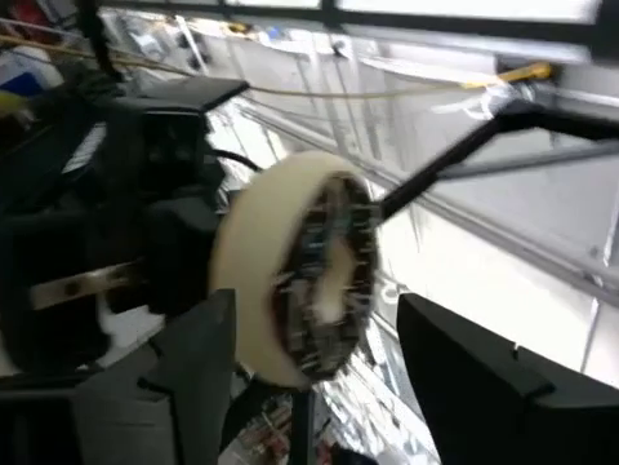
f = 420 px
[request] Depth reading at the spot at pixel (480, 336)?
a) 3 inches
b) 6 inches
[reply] a) 3 inches
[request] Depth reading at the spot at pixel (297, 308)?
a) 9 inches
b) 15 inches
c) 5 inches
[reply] c) 5 inches
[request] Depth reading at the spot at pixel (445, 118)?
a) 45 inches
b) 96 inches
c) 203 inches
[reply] b) 96 inches
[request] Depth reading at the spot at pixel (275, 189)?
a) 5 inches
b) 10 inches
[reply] a) 5 inches
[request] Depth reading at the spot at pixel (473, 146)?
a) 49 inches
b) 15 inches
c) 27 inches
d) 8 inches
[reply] c) 27 inches
